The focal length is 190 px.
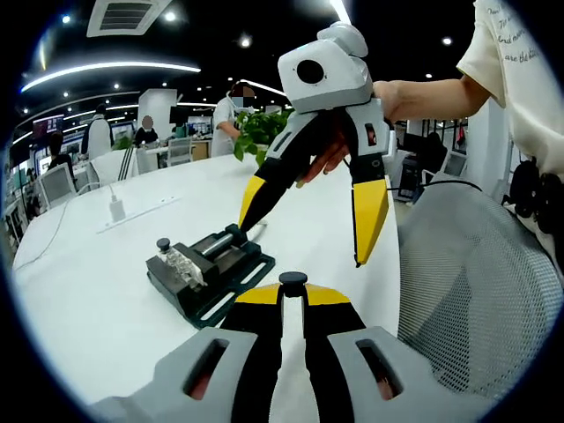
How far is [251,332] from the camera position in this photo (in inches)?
2.38

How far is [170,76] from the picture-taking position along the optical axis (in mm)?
3493

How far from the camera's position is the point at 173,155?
8.840 feet

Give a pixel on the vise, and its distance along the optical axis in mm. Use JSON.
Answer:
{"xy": [210, 269], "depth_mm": 184}

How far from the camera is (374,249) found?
30.4 centimetres

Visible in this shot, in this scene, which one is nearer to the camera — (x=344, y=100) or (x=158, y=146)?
(x=344, y=100)

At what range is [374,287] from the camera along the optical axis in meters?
0.22

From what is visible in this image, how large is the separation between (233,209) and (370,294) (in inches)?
13.94

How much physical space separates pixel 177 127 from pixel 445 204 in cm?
414.3

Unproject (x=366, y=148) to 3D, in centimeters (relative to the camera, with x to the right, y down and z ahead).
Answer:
(5.4, -4.0, 11.7)

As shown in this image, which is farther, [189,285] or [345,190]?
[345,190]

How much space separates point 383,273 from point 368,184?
202 mm

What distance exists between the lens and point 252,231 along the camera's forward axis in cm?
35.3

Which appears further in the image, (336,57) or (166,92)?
(166,92)

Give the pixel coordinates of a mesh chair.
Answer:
(476, 292)

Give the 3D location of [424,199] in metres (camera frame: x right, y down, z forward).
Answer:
(0.289, -0.013, 0.321)

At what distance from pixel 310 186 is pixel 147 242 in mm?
533

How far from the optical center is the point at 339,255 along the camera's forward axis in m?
0.29

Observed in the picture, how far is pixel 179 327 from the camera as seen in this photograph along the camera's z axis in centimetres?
14.4
